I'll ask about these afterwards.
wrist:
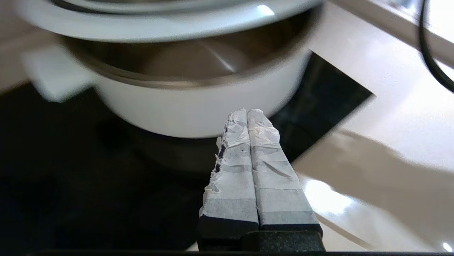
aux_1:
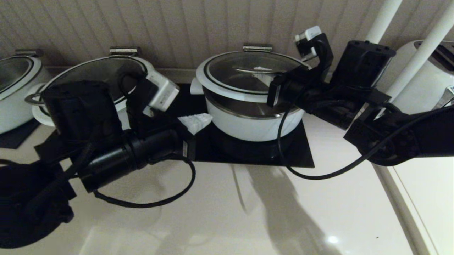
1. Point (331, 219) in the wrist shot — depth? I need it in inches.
Estimated at 10.7 inches.
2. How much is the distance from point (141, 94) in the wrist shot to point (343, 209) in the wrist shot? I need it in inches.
10.6 inches or so.
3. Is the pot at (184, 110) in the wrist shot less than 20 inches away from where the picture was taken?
Yes.
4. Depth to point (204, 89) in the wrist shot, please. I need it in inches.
Somewhere near 9.1 inches.
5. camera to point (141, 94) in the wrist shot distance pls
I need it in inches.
Maybe 9.3 inches.
